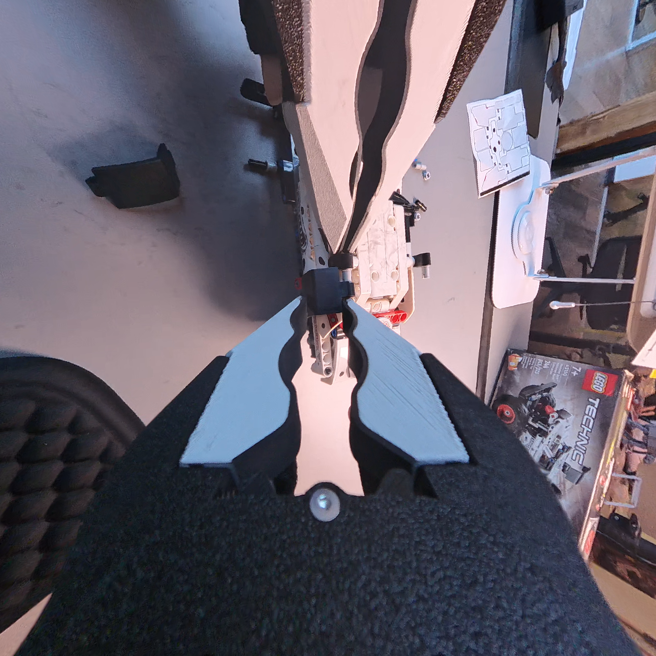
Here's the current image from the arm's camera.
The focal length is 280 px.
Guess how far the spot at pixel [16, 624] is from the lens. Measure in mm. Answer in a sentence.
That's 157 millimeters.
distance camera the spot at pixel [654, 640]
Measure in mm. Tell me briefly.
2871 millimeters or so.
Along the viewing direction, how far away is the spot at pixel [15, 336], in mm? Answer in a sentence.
It's about 142 millimeters away.
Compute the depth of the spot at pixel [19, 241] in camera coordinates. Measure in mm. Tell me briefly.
Close to 139 millimeters.
